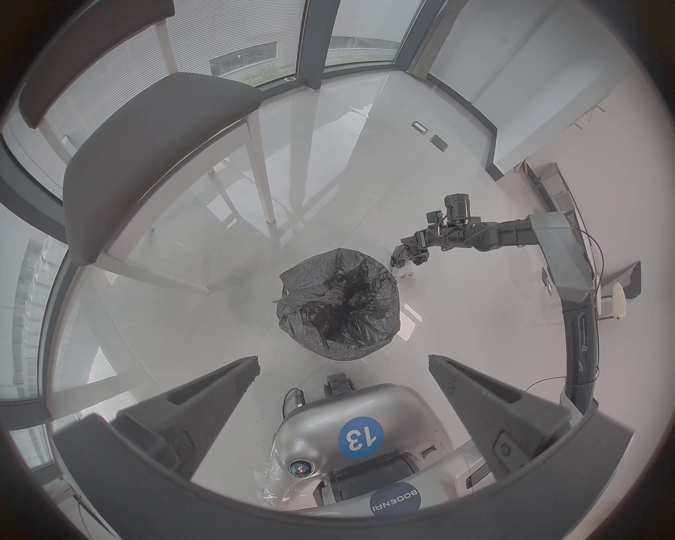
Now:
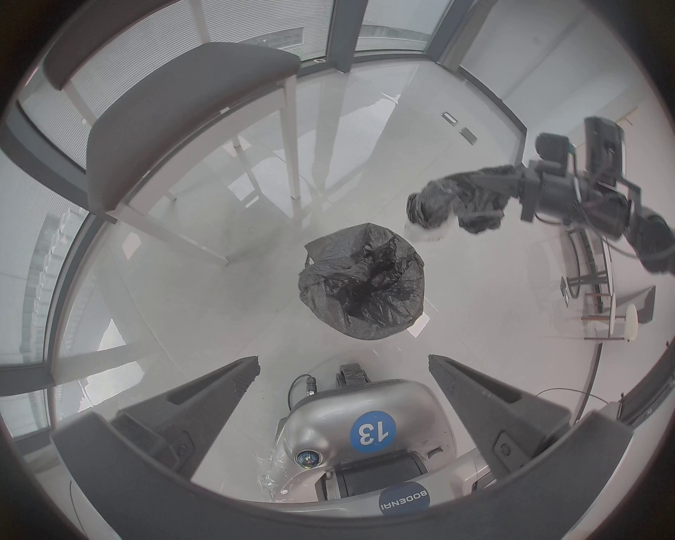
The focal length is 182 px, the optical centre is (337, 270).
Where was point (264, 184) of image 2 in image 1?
[240, 207]
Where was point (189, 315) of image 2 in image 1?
[176, 344]
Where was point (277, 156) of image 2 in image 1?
[249, 179]
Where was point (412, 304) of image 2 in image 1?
[388, 322]
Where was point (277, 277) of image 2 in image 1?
[258, 302]
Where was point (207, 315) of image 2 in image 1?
[194, 344]
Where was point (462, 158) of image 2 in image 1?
[434, 166]
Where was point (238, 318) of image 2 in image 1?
[224, 344]
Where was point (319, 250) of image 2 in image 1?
[293, 280]
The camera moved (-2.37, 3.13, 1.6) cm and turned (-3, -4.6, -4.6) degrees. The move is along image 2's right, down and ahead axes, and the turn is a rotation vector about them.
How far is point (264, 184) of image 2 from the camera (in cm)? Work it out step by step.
Match in image 1: (240, 207)
Lens distortion: too large to triangulate
Depth: about 58.9 cm
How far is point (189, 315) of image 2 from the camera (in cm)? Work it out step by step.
Match in image 1: (176, 344)
Lens distortion: too large to triangulate
Depth: about 48.4 cm
